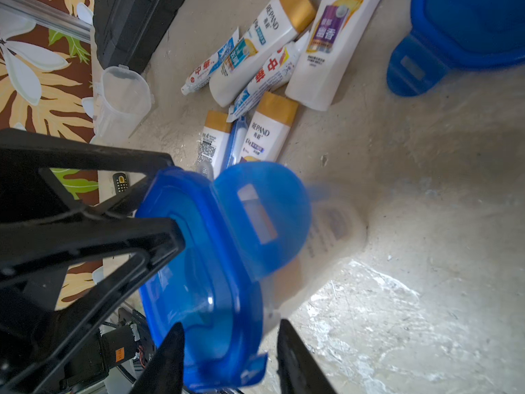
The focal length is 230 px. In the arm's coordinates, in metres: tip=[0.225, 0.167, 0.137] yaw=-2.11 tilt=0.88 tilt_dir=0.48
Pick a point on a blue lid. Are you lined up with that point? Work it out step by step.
Blue lid: at (474, 34)
Spot straight below the gripper: (230, 333)
Offset right in the picture ≈ 0.067 m
Offset up in the picture ≈ 0.136 m
Picture right, in the arm's axes = (cos(yaw), sin(yaw)) = (cos(-2.11), sin(-2.11)) = (-0.513, -0.858)
Picture up, in the arm's axes = (-sin(yaw), cos(yaw)) = (0.858, -0.513)
Move = offset right × picture right + offset up × picture up = 0.067 × (-0.513, -0.858) + 0.136 × (0.858, -0.513) = (0.082, -0.127) m
Target = tip + move = (0.225, 0.167) + (0.082, -0.127) = (0.307, 0.040) m
Length of the move = √(0.082² + (-0.127)²) = 0.151 m
Lined up (within 0.02 m)? 0.151 ≥ 0.02, so no
